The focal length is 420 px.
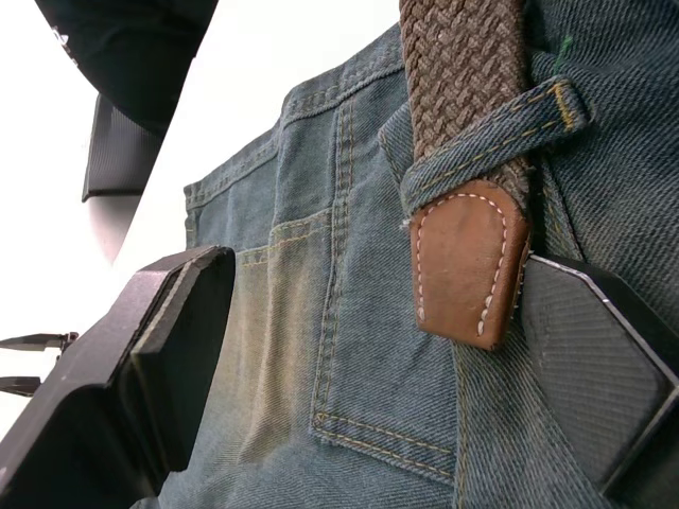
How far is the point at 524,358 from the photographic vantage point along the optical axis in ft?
0.31

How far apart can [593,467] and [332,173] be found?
0.13 metres

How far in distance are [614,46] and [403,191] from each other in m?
0.06

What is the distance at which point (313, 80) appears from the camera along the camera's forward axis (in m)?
0.19

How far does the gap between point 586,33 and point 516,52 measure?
0.01m

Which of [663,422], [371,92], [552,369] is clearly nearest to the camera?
[663,422]

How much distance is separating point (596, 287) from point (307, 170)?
138 millimetres

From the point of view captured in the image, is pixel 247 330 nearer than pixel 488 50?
No

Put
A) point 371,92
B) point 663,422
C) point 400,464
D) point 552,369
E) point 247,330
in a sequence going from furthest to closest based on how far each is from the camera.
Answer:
1. point 247,330
2. point 371,92
3. point 400,464
4. point 552,369
5. point 663,422

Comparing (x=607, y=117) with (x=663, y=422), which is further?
(x=607, y=117)

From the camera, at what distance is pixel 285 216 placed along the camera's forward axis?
7.62 inches

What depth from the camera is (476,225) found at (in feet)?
0.32

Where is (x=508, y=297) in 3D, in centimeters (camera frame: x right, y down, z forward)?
(4.0, 1.0, 9.7)

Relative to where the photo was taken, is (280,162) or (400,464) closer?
(400,464)

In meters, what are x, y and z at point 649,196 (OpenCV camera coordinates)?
(0.063, -0.012, 0.083)

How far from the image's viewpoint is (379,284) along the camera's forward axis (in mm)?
142

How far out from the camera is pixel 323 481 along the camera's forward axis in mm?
143

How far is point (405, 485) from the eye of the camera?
0.377ft

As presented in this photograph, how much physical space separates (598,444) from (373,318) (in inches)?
3.15

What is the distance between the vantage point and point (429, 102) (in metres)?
0.11

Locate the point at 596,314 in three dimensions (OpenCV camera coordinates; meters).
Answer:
(0.044, 0.010, 0.069)

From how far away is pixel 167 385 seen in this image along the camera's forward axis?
0.200 feet

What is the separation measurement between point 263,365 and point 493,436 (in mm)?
124
